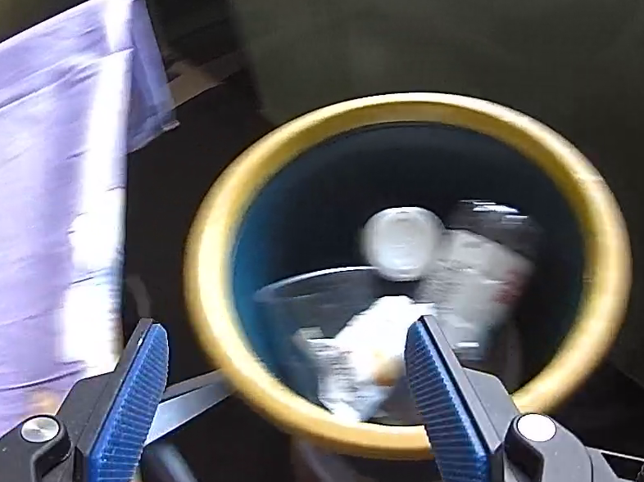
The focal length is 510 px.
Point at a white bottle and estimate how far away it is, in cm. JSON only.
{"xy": [399, 241], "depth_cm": 31.0}
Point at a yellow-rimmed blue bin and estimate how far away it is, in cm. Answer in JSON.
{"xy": [219, 241], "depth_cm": 28.1}
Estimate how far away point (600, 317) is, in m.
0.198
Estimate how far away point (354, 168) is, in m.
0.347
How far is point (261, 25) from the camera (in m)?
1.073
